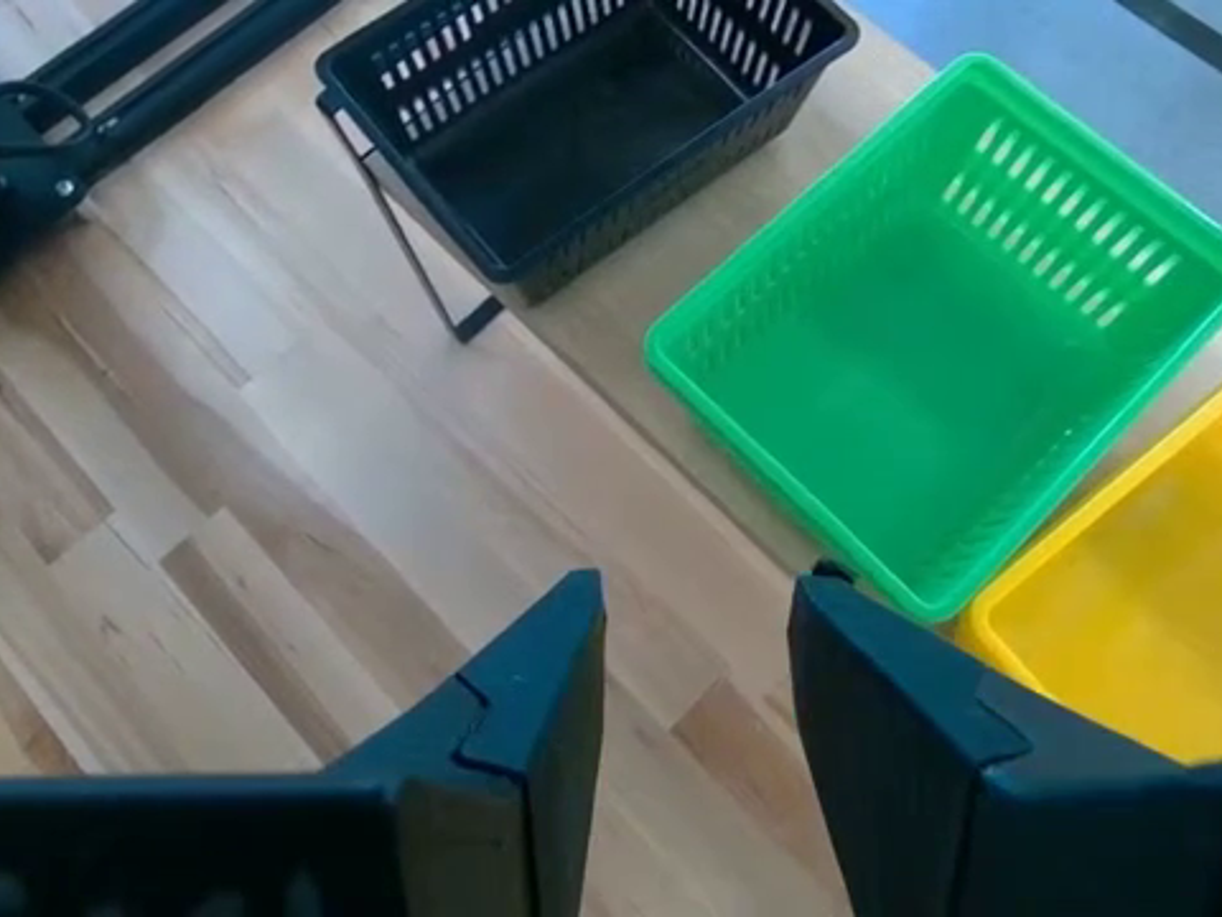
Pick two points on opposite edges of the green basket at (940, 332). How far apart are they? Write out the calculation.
Actual size ≈ 11.4 cm
Edge pixels: (813, 187), (1101, 454)
Size in pixels = √((1101 − 813)² + (454 − 187)²) = 393 px
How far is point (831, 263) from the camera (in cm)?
30.0
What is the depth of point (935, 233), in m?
0.31
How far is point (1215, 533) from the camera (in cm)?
27.9
